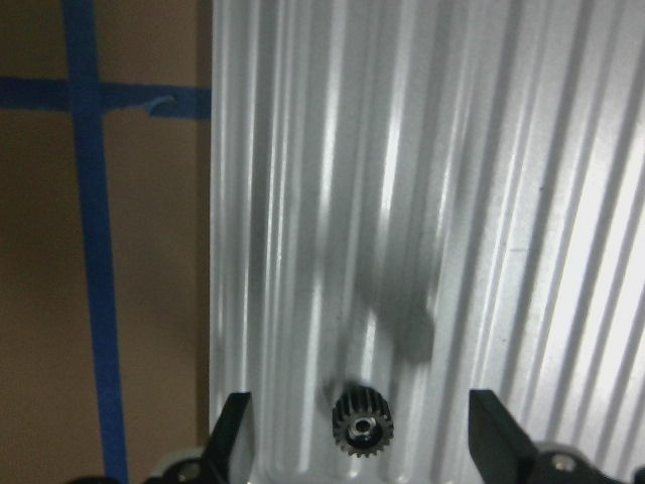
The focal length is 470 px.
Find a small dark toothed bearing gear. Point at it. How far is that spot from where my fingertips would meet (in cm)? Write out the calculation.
Where the fingertips would meet: pixel (359, 410), depth ≈ 16.0 cm
Small dark toothed bearing gear: pixel (361, 418), depth ≈ 17.0 cm
Ahead = object depth - fingertip depth = 17.0 - 16.0 = 1.0 cm
Right of the fingertips ≈ 0.2 cm
Down from the fingertips ≈ 0.6 cm
Distance = √(ahead² + right² + down²) = √(1.0² + 0.2² + 0.6²) = 1.2 cm
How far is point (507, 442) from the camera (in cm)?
11.8
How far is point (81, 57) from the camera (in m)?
0.148
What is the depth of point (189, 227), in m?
0.162
